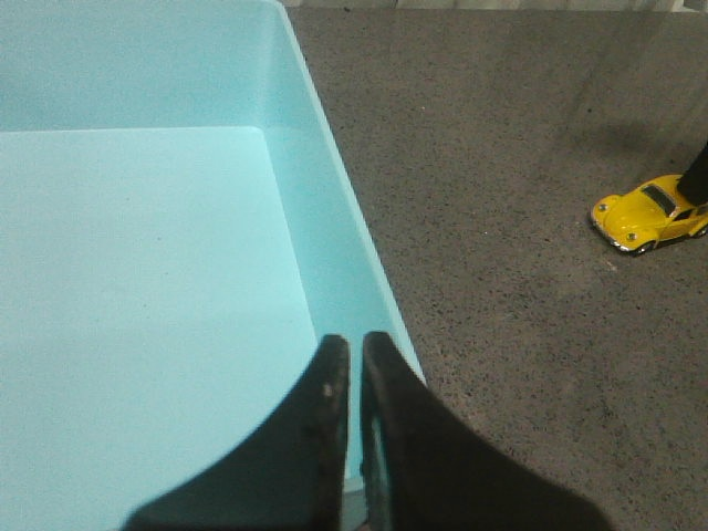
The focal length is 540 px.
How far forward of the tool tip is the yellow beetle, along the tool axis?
About 27 cm
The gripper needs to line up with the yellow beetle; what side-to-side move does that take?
21 cm right
